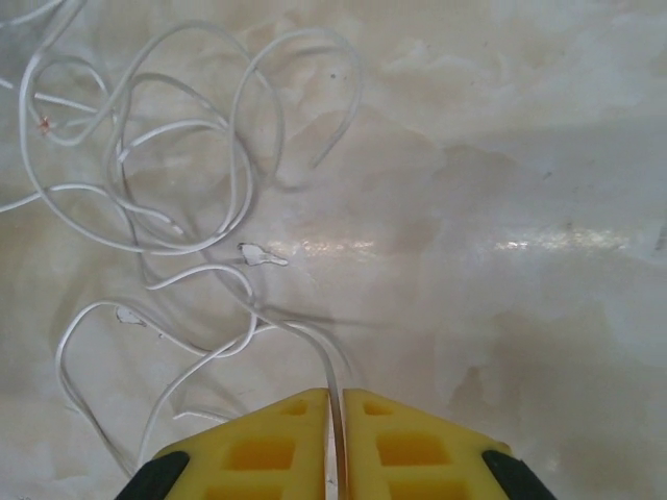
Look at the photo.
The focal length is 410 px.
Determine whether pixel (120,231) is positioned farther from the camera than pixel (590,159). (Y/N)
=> Y
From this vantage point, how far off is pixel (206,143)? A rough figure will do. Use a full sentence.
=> The picture puts pixel (206,143) at a depth of 131 millimetres.
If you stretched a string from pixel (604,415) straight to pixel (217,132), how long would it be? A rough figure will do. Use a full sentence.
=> The segment joining pixel (604,415) and pixel (217,132) has a length of 141 millimetres.
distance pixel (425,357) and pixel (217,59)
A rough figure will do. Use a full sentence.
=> The direct distance between pixel (425,357) and pixel (217,59) works out to 113 millimetres.
